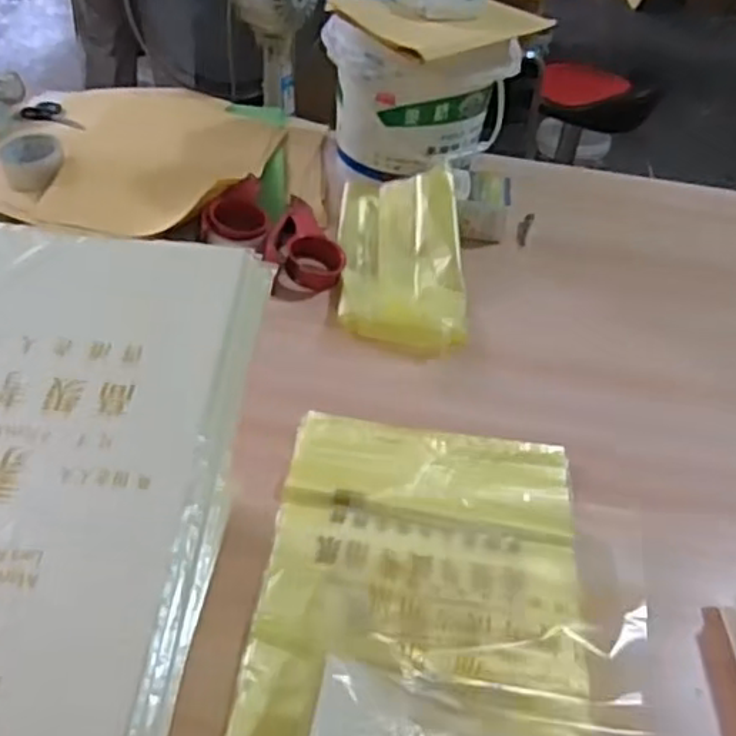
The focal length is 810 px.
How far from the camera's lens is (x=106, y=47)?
2.46m

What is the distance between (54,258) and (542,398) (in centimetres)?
71.7

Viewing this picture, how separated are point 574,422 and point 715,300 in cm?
23.6

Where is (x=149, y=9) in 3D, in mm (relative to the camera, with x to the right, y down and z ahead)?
(-632, -1035, 2292)

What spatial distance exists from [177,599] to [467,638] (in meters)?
0.35

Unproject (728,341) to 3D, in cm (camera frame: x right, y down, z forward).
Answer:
(45.0, -3.3, 102.9)

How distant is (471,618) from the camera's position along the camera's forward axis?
0.68 m

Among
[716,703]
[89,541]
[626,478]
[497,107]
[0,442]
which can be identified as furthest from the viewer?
[497,107]

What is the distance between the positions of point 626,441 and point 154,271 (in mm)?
719

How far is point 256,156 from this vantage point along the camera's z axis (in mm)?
1256

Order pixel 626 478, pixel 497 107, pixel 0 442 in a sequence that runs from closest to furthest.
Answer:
pixel 0 442 < pixel 626 478 < pixel 497 107

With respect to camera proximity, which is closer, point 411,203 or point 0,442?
point 0,442

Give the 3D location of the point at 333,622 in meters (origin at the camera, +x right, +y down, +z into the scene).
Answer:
(-0.030, 0.220, 0.699)

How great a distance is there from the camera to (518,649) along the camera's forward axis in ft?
2.15

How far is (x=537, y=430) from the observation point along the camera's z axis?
108.8 cm

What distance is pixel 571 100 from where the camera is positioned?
82.24 inches

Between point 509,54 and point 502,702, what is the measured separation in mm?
868

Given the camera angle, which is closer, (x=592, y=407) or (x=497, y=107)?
(x=592, y=407)

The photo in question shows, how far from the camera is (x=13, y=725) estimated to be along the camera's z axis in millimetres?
315

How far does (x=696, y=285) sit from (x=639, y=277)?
0.07 meters

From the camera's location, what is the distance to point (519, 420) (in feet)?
3.56

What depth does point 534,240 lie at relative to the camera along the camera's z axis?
3.867ft
